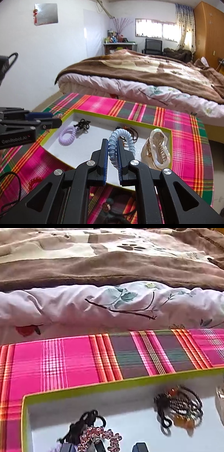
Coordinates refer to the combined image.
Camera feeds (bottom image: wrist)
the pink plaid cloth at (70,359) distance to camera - 314mm.
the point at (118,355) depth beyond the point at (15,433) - 117mm.
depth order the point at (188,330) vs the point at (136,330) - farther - The point at (136,330).
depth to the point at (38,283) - 622mm.
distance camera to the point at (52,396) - 224mm.
